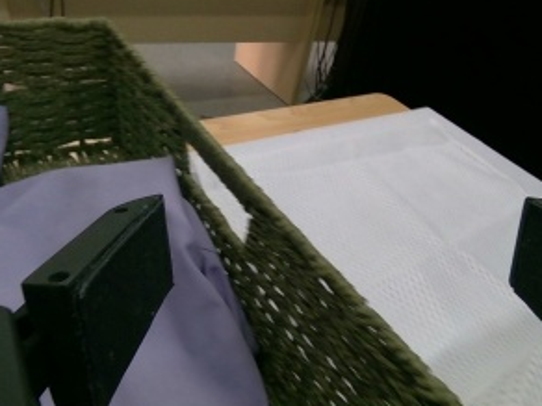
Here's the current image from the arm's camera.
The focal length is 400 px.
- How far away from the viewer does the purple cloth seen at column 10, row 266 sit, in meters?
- 0.237 meters
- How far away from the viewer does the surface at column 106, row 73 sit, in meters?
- 0.352 meters
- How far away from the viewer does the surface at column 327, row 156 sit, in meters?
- 0.459 meters
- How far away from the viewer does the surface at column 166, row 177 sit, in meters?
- 0.262 meters
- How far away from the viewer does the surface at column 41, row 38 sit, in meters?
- 0.315 meters
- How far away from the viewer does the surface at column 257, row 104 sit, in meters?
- 1.991 meters
